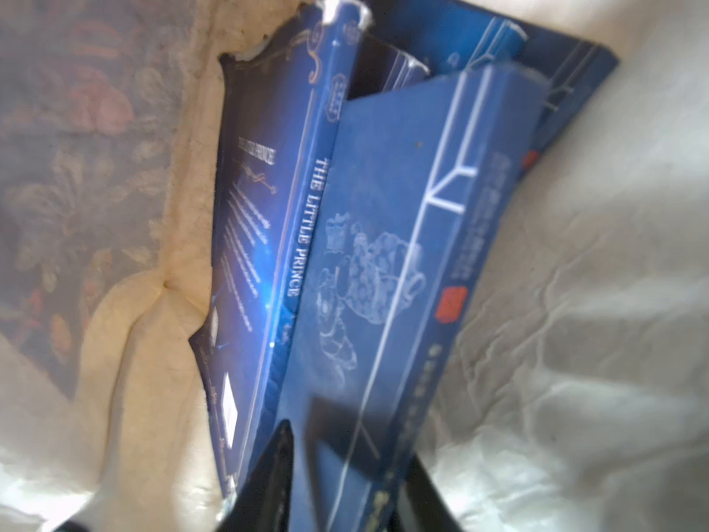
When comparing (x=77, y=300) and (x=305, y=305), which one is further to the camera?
(x=77, y=300)

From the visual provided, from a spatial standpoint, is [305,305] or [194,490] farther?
[194,490]

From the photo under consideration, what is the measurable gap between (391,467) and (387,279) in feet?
0.117

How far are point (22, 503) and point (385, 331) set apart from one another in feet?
0.724

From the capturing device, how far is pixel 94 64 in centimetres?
14.7

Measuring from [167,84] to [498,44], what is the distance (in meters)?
0.189

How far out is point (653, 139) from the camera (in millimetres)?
81

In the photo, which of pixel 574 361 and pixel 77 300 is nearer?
pixel 574 361

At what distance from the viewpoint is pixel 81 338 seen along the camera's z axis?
0.186m

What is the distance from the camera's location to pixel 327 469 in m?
0.078

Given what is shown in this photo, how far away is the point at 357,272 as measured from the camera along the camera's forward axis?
2.89 inches

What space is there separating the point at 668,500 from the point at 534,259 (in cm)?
6.2

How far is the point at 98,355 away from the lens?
0.201 metres

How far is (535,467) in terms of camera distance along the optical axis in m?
0.094

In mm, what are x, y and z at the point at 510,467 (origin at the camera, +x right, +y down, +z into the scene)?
(50, 61, 100)

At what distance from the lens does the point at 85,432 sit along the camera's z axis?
0.568 ft

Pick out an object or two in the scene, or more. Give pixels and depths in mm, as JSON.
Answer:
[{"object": "white line drawing", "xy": [378, 276], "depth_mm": 66}, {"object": "Little Prince book", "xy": [268, 257], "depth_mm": 110}]

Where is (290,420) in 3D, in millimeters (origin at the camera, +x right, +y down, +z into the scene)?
(-21, 48, 98)
